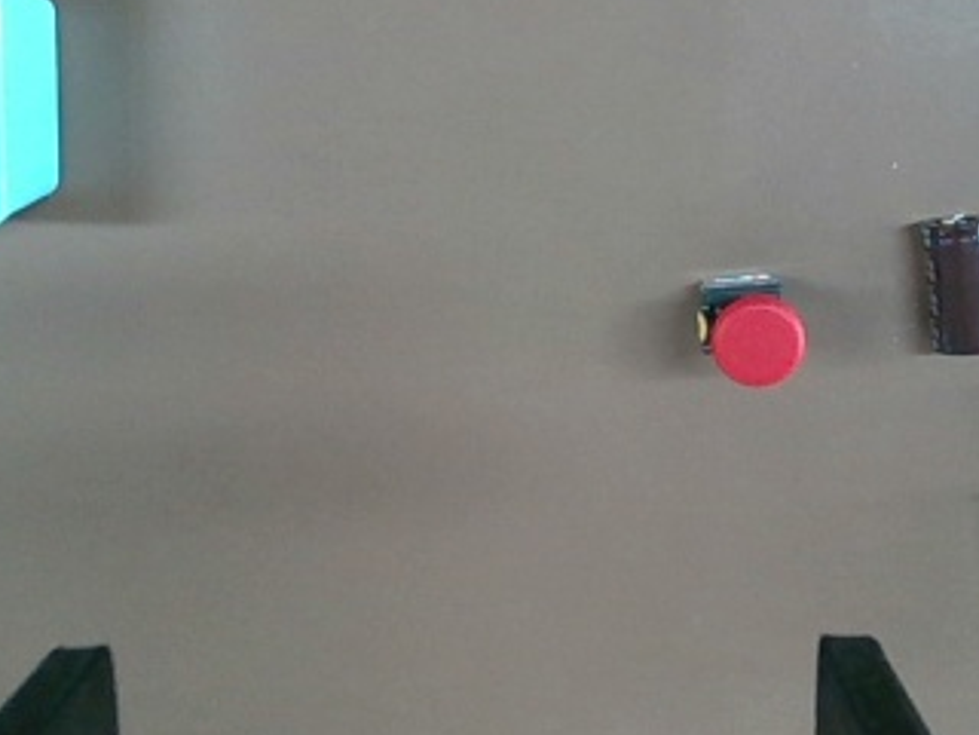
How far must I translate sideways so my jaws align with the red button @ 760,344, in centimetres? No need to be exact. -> Should be 10 cm to the right.
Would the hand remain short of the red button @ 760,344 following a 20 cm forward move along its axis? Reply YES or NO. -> YES.
